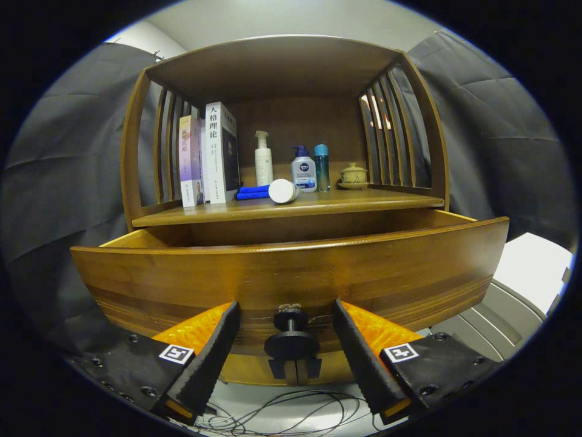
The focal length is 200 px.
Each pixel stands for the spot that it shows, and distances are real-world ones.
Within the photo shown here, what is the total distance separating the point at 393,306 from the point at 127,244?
33.7 cm

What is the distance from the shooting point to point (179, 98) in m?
0.376

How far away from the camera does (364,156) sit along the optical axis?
1.895 feet

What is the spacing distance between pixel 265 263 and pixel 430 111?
0.368m

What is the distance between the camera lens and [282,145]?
0.565 m

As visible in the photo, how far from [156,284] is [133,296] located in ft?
0.162

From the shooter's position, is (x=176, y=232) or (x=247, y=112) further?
(x=247, y=112)

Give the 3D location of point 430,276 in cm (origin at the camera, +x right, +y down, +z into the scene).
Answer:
(12.7, 5.9, 14.0)

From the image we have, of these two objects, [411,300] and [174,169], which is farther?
[174,169]

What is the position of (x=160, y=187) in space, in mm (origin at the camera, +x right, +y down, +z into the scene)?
(-272, -76, 345)

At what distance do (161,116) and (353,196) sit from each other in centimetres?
45.7

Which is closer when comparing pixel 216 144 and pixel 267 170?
pixel 216 144

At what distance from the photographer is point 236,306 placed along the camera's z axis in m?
0.132

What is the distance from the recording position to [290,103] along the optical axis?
537 millimetres

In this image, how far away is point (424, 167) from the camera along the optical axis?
0.865 metres

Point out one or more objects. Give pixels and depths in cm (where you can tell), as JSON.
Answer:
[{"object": "countertop stand books", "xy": [214, 155], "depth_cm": 36.9}, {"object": "blue cloth", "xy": [253, 190], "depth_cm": 42.9}, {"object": "pump bottle", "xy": [263, 159], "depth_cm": 46.9}, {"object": "lidded cup", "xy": [353, 176], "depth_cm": 50.1}, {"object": "dark round knob", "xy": [291, 343]}]

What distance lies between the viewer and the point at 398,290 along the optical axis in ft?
0.462

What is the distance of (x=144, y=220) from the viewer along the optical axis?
25.6cm
